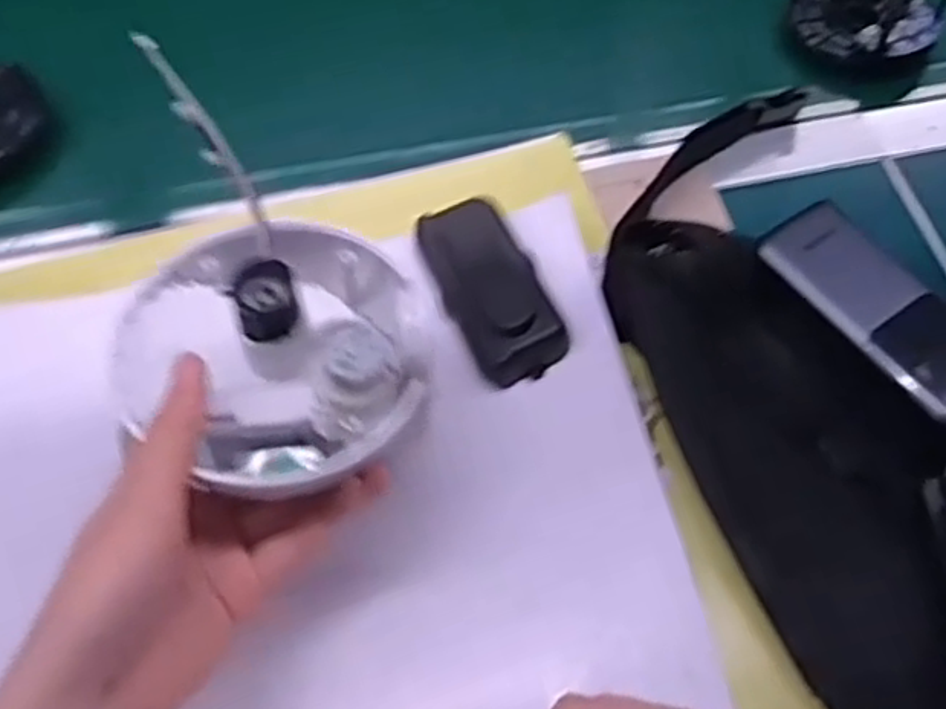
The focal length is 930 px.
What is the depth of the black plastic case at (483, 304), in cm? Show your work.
Edges: (447, 208), (538, 379)
Physical span ≈ 10.0 cm
Apparent span = √((538 − 447)² + (379 − 208)²) = 194 px
Depth = focal length × physical span ÷ apparent span = 930 × 10.0 ÷ 194 = 47.9 cm
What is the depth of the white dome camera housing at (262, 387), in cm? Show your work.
Edges: (111, 363), (428, 363)
Physical span ≈ 12.3 cm
Apparent span = 428 − 111 = 317 px
Depth = focal length × physical span ÷ apparent span = 930 × 12.3 ÷ 317 = 36.1 cm
